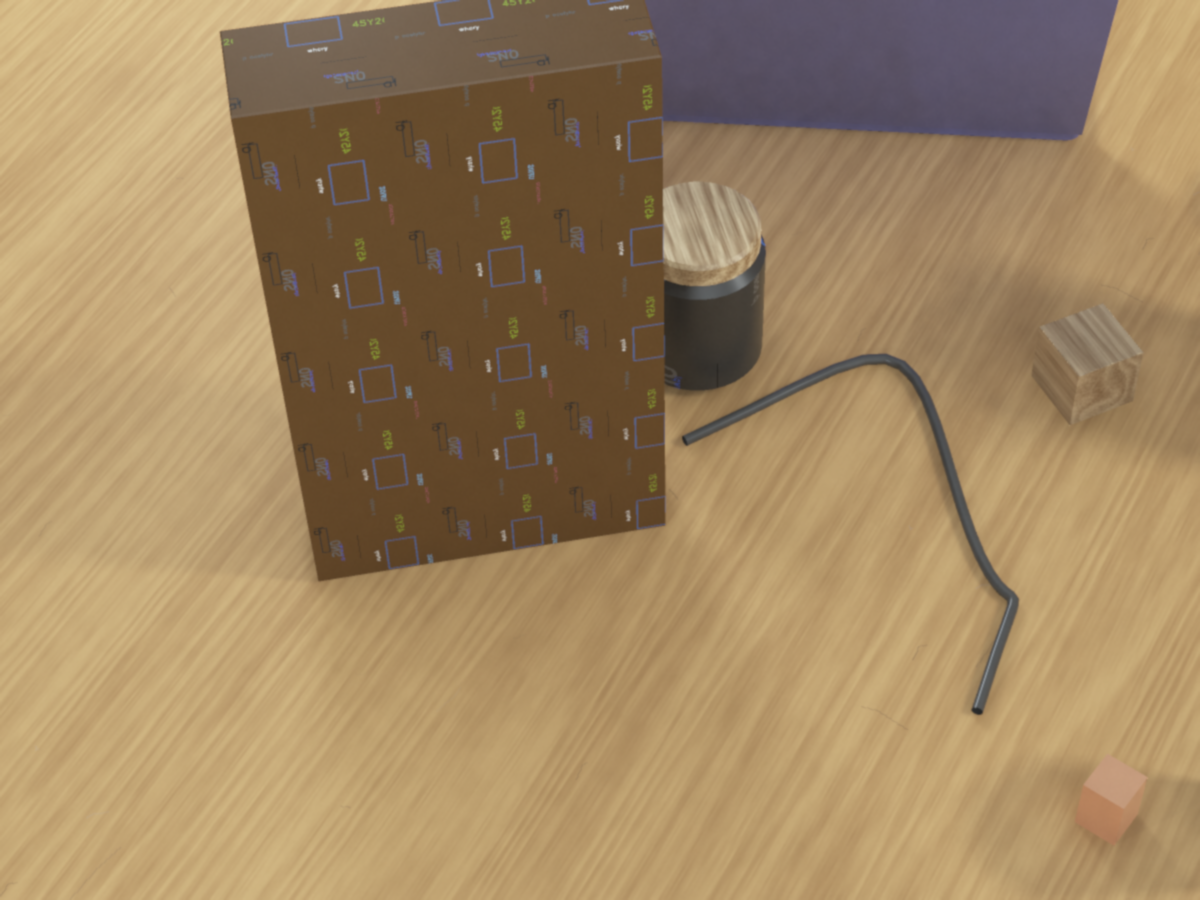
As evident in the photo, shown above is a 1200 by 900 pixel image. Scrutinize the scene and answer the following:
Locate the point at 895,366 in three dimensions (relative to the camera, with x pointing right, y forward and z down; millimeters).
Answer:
(158, 1301, -45)

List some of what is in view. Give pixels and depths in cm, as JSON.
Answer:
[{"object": "laptop", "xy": [884, 64], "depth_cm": 135.1}, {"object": "jar", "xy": [711, 285], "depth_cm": 123.6}]

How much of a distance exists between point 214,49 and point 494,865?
60.2 centimetres

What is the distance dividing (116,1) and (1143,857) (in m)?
0.829

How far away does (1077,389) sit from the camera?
49.37 inches

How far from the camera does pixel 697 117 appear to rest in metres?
1.428

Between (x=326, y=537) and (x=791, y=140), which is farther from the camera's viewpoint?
(x=791, y=140)

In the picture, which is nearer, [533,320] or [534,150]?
[534,150]

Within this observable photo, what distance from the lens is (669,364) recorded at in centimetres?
127.9

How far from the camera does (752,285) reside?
124.8 cm

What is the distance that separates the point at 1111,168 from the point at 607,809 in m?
0.514

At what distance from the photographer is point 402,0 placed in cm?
151.2

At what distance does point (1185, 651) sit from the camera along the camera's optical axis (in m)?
1.181

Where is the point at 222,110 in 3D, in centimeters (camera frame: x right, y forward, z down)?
(-22.5, 145.1, -20.2)

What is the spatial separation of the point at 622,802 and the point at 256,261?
1.350 ft

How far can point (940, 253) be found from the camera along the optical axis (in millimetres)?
1359

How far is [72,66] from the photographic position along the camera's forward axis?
4.855 ft

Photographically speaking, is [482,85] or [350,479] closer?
[482,85]
